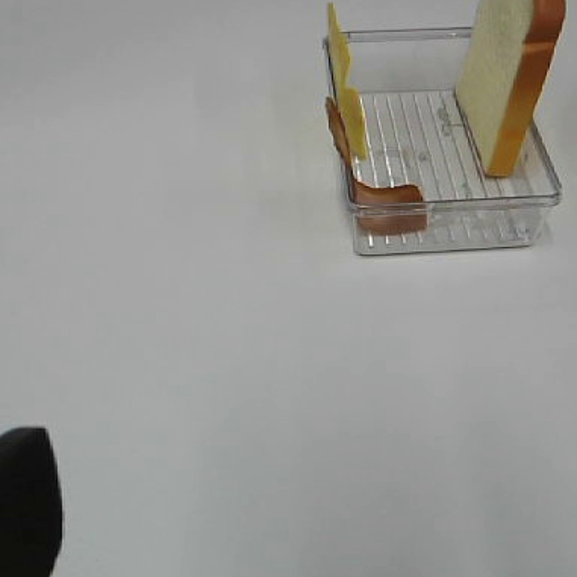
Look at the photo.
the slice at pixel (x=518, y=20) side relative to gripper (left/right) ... right
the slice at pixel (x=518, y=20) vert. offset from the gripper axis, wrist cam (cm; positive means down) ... -5.7
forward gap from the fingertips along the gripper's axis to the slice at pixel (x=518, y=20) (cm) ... 39.2
